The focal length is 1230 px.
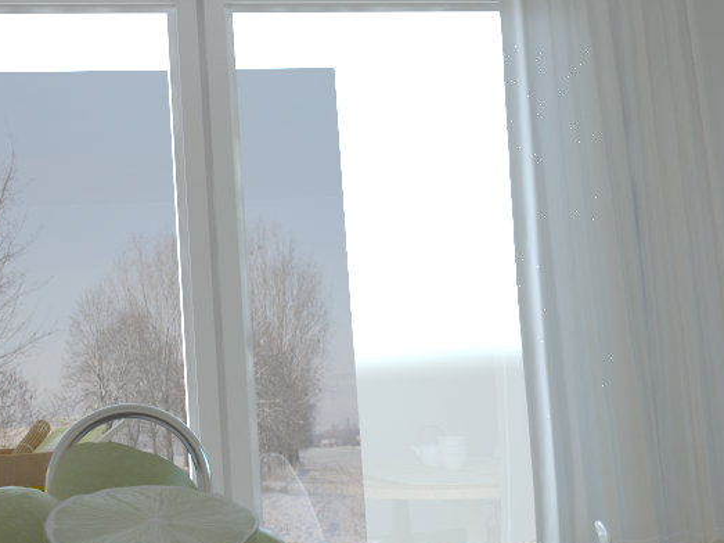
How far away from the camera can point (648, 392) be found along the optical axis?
3865mm

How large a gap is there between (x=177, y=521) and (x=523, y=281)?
11.4 ft

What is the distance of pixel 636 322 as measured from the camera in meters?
3.89

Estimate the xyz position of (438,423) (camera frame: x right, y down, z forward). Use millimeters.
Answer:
(238, 479, 3905)

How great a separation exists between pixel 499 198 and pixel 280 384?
945 mm

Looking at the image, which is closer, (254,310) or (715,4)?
(254,310)

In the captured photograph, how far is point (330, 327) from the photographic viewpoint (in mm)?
3852

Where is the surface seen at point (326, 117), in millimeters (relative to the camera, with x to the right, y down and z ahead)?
(-116, -494, 3922)

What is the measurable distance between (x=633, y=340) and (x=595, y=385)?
0.19 metres

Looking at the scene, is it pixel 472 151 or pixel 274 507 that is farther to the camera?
pixel 472 151

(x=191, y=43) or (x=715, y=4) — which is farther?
(x=715, y=4)

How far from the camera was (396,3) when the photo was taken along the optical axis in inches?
158

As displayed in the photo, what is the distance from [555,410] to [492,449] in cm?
26

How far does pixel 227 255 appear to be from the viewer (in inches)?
148

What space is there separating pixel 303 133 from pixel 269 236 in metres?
0.35

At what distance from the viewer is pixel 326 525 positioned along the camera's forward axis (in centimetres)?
378

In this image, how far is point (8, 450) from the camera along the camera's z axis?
2434 millimetres

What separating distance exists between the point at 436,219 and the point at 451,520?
95cm

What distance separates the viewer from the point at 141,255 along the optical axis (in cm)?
373

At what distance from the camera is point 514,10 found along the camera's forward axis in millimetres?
3974

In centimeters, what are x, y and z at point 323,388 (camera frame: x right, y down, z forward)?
(-12, 36, 382)
